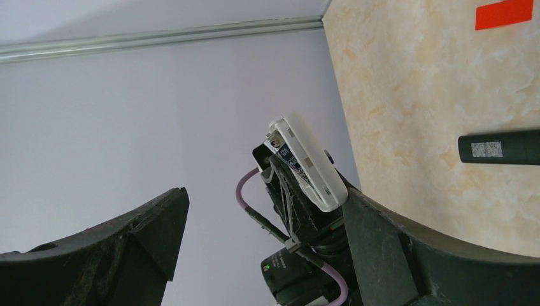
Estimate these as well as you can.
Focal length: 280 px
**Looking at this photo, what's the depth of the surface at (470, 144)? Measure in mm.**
~375 millimetres

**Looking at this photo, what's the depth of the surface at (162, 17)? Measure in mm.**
~712 millimetres

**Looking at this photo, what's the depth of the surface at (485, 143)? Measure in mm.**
~353 millimetres

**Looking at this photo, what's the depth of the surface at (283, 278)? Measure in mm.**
~301 millimetres

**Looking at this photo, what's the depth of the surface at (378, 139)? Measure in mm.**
~622 millimetres

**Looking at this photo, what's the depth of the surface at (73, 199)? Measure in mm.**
~698 millimetres

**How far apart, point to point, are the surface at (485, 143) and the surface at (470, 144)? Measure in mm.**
~22 millimetres

